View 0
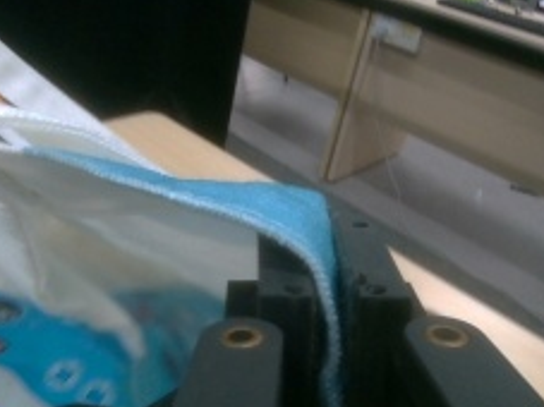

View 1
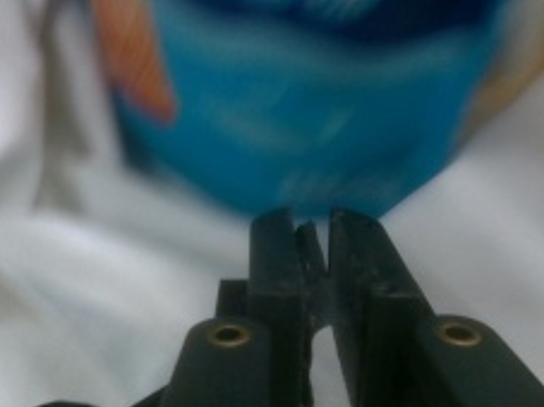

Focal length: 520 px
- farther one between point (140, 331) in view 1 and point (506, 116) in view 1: Point (506, 116) in view 1
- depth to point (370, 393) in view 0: 0.08 meters
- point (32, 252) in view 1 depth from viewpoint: 0.16 meters
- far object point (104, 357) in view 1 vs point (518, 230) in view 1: Point (518, 230) in view 1
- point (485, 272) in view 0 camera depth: 1.76 meters
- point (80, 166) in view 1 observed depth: 0.17 meters
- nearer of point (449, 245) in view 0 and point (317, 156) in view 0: Point (449, 245) in view 0
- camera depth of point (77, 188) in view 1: 0.17 meters
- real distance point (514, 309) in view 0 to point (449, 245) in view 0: 0.32 meters
